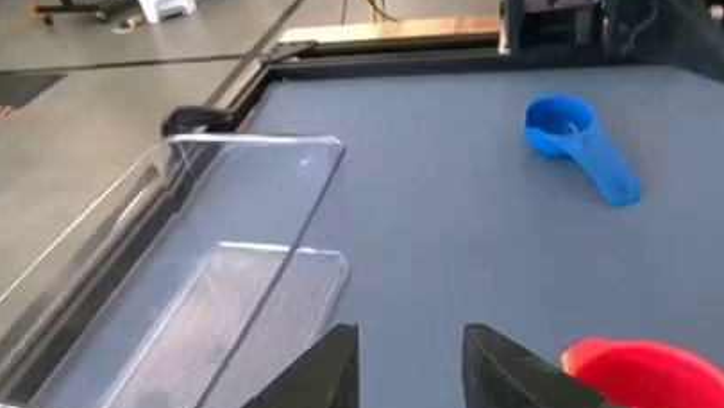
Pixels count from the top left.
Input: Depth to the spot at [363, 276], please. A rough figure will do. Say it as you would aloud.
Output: forty-three centimetres
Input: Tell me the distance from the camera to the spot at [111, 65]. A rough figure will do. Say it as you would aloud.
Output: three hundred fifty-one centimetres
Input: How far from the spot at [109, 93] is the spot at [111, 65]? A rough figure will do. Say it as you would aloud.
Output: forty-four centimetres
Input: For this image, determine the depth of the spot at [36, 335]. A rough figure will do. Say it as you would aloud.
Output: forty centimetres
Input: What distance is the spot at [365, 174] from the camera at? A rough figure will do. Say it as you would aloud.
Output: fifty-four centimetres
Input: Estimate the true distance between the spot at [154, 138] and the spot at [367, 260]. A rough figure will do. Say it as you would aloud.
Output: two hundred forty-three centimetres
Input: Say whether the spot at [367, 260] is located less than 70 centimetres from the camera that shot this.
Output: yes
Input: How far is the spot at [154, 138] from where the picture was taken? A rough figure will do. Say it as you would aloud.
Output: two hundred sixty-six centimetres
